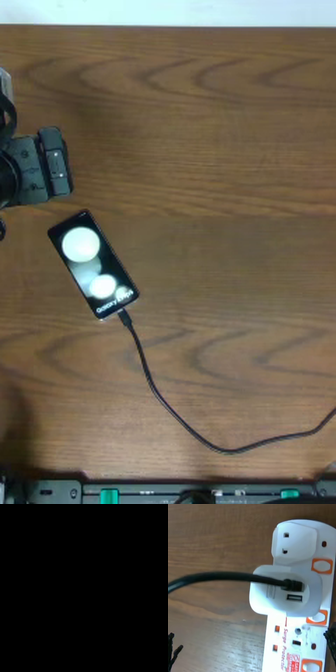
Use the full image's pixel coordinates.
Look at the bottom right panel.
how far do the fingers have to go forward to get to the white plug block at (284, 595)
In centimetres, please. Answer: 5.7 centimetres more.
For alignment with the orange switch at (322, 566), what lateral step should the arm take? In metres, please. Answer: Probably 0.083 metres to the right.
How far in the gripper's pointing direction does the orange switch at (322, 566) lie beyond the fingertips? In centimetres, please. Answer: I'd say 8.8 centimetres.
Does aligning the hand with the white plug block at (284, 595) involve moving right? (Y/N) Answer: Y
